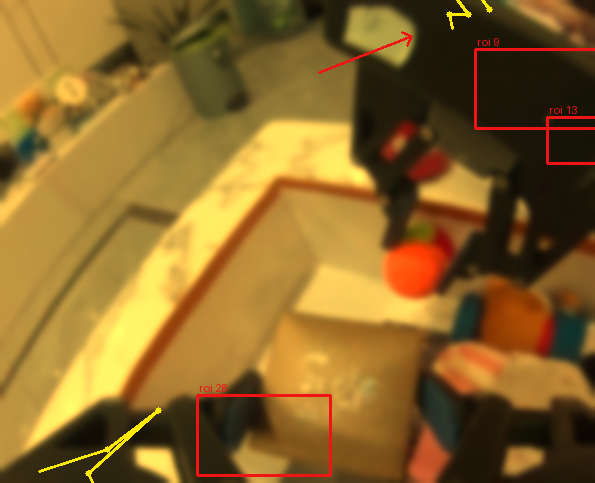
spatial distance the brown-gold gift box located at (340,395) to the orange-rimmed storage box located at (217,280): 17.6 cm
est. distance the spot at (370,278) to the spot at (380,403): 23.6 cm
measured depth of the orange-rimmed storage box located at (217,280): 28.1 cm
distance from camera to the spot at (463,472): 5.8 cm
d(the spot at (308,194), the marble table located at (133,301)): 27.3 cm
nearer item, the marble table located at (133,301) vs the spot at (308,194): the spot at (308,194)
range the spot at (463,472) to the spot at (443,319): 24.8 cm
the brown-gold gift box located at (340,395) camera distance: 12.2 cm
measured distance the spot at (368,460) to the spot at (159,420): 6.8 cm
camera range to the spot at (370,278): 34.9 cm
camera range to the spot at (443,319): 29.0 cm
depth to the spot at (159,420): 9.1 cm
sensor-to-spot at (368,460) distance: 11.1 cm
